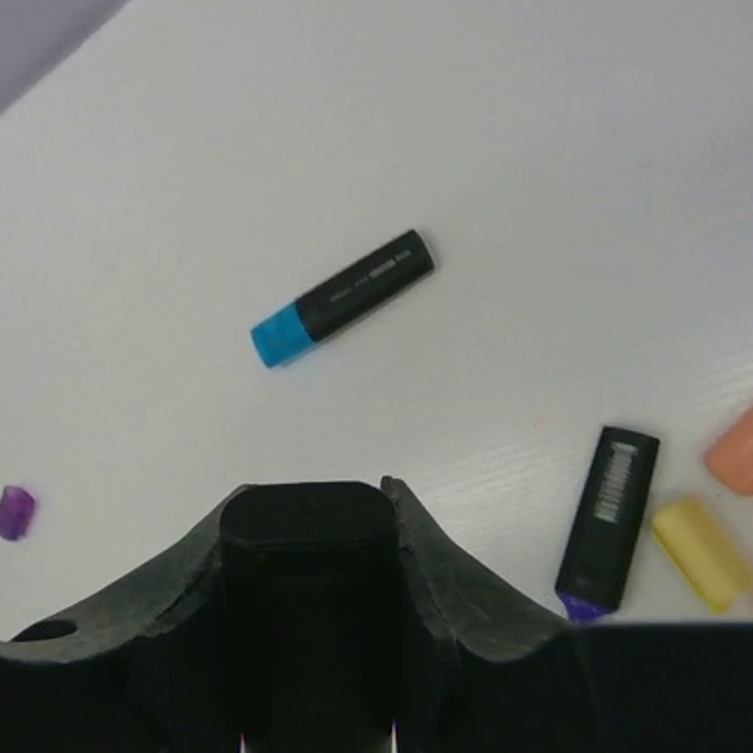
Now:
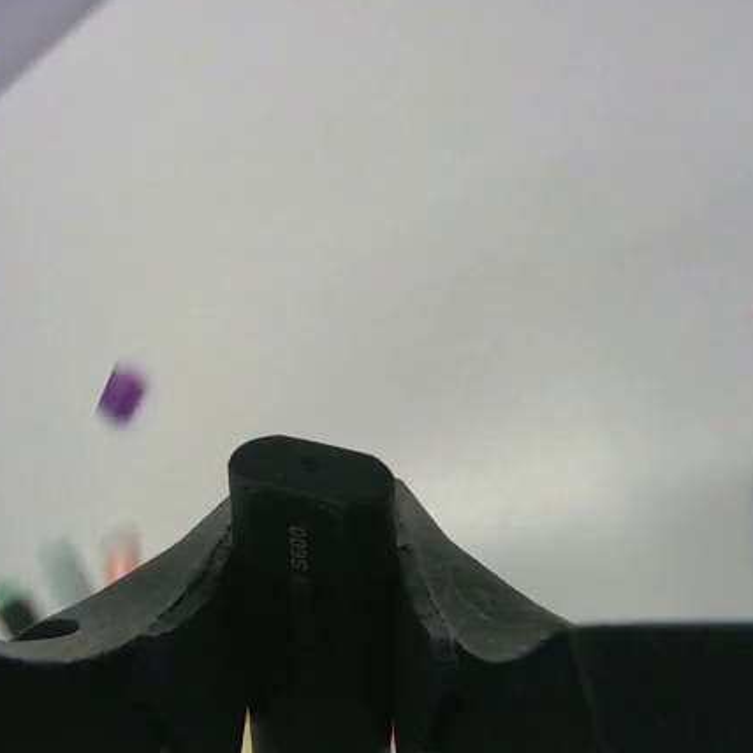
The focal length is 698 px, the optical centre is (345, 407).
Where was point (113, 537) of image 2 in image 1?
hidden
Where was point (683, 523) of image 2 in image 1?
hidden
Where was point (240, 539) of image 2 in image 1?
on the gripper
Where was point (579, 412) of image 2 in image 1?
hidden
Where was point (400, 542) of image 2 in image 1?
on the gripper
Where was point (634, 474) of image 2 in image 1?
hidden
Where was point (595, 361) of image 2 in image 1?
hidden
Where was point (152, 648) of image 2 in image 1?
on the gripper
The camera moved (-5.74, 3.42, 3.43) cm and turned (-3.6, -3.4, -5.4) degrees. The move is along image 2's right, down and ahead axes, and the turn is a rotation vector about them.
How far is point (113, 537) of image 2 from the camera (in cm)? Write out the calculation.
In image 1: hidden, so can't triangulate
Estimated depth ≈ 47.2 cm
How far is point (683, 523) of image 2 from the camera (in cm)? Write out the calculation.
In image 1: hidden, so can't triangulate
Estimated depth ≈ 28.1 cm
